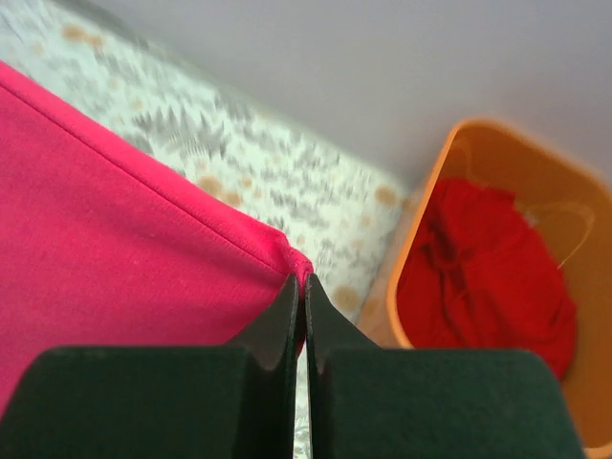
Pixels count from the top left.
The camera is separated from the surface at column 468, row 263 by 0.468m.
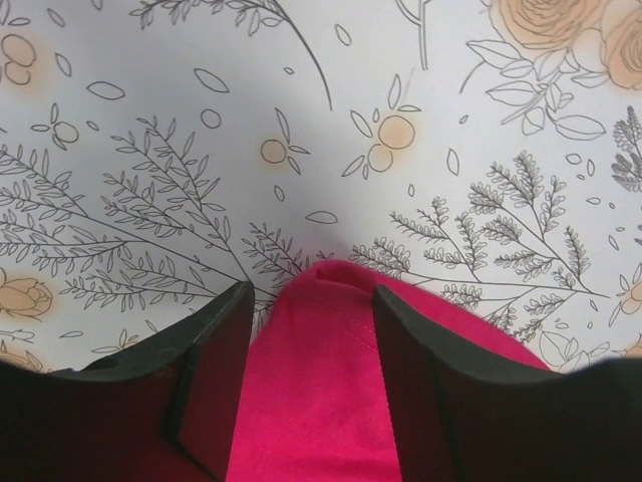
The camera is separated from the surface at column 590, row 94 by 0.136m.
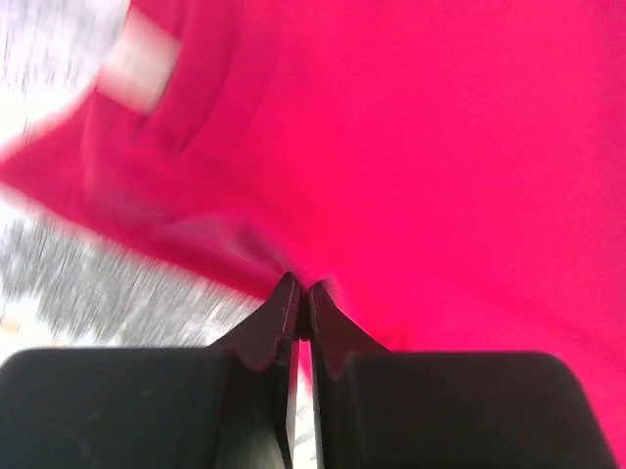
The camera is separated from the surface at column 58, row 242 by 0.214m.
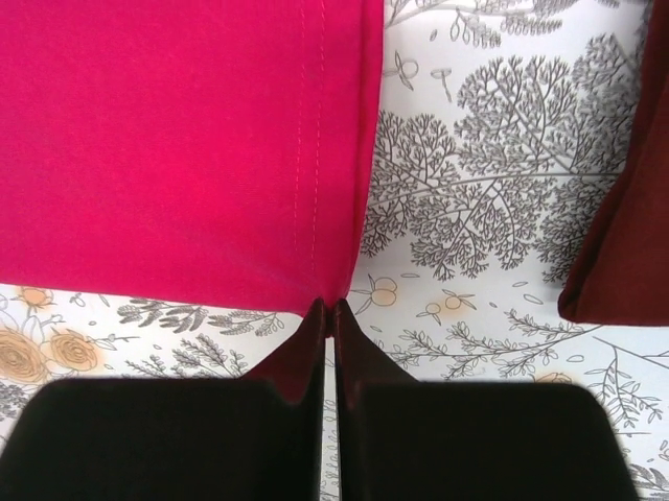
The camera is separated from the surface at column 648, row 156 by 0.118m.
